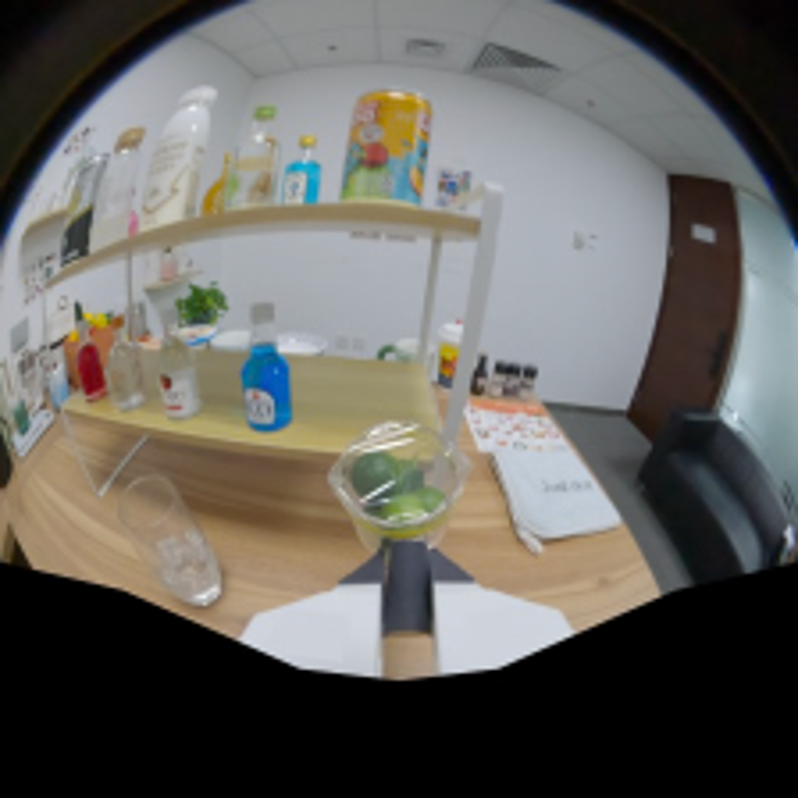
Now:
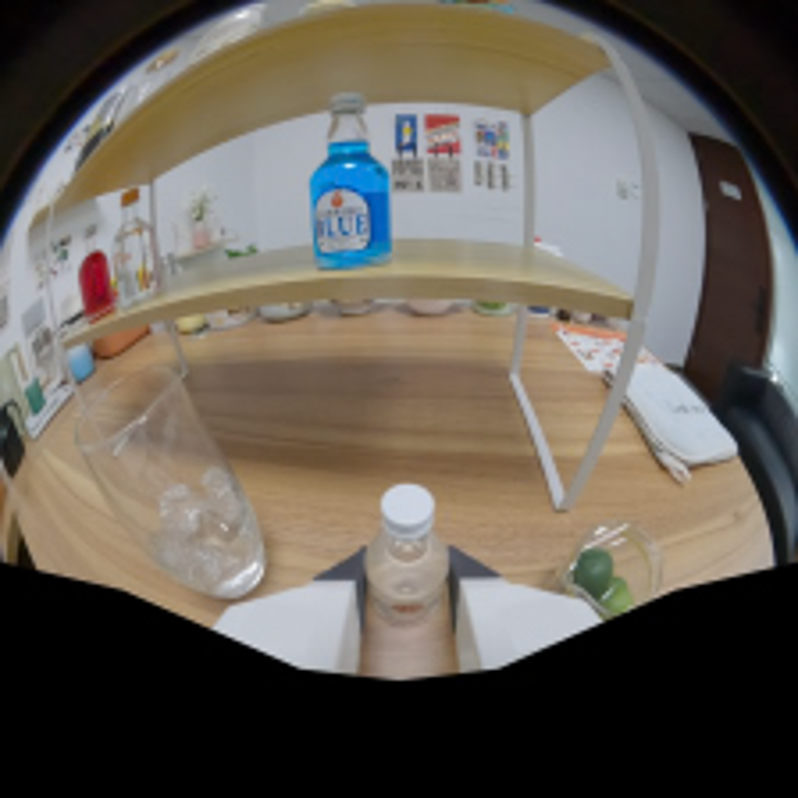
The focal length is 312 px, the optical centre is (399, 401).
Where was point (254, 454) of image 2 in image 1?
[211, 510]
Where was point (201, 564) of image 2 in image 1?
[189, 584]
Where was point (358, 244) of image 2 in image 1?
[268, 420]
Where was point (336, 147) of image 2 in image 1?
[256, 349]
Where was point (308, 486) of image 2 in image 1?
[247, 537]
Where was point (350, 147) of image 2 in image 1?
[265, 349]
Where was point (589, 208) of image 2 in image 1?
[540, 261]
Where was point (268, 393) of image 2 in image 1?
[220, 459]
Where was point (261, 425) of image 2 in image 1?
[215, 487]
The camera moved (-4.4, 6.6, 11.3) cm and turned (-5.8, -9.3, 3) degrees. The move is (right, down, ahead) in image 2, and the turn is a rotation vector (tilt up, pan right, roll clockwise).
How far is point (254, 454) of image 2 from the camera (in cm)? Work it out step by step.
Match in image 1: (211, 510)
Lens distortion: too large to triangulate
Estimated depth ~ 26.2 cm
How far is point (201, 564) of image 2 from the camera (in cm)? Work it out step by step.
Match in image 1: (189, 584)
Lens distortion: too large to triangulate
Estimated depth ~ 10.9 cm
